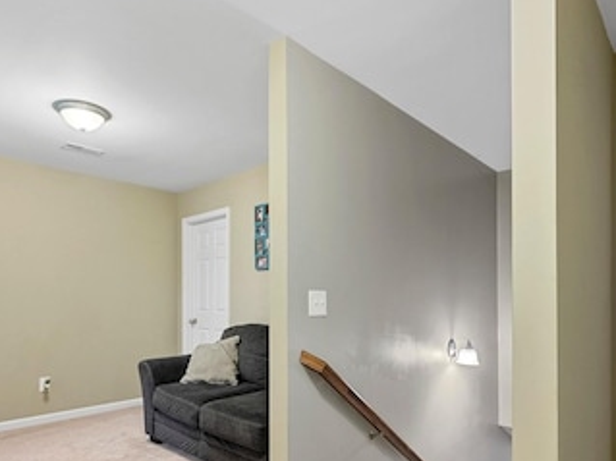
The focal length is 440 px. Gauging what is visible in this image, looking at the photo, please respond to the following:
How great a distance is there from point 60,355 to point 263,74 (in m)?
3.18

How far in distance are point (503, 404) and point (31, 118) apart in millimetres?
4530

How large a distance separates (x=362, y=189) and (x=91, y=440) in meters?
2.85

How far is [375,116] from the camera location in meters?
2.75

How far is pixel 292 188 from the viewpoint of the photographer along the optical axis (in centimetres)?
212

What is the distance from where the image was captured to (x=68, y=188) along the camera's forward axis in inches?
166

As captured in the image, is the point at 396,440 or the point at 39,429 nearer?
the point at 396,440

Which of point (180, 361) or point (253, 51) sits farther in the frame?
point (180, 361)

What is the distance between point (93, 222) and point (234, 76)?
254cm

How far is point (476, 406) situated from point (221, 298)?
103 inches

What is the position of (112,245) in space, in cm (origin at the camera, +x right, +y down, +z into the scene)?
(-198, 20, 444)

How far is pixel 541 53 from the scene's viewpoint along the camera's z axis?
4.43 ft

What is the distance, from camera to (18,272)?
3807 mm

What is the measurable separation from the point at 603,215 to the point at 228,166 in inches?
121

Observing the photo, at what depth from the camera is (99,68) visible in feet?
8.34

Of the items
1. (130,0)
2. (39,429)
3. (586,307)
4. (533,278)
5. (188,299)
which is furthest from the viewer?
(188,299)

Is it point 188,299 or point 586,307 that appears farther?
point 188,299

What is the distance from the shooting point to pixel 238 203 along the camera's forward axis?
4364 mm

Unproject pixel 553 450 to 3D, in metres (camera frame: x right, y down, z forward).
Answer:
(0.69, 0.62, 1.15)

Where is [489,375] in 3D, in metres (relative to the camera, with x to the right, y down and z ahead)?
(1.68, 1.38, 3.93)

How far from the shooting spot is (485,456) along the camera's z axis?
146 inches

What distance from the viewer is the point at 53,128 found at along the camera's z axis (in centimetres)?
332

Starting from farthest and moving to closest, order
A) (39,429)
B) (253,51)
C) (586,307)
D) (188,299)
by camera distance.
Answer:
1. (188,299)
2. (39,429)
3. (253,51)
4. (586,307)
